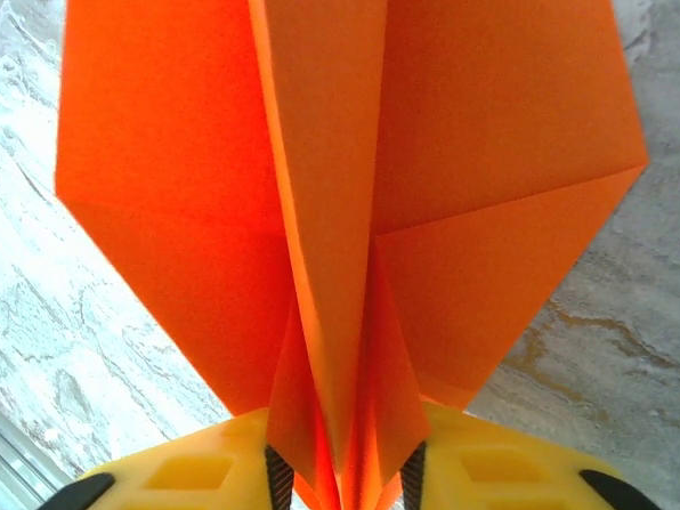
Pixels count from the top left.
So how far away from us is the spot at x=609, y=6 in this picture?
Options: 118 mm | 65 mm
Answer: 65 mm
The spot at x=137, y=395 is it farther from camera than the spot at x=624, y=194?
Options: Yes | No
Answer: Yes
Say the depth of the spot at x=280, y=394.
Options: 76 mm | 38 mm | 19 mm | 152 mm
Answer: 76 mm
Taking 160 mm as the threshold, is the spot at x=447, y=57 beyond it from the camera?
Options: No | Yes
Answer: No
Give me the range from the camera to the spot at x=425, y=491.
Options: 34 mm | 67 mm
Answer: 67 mm
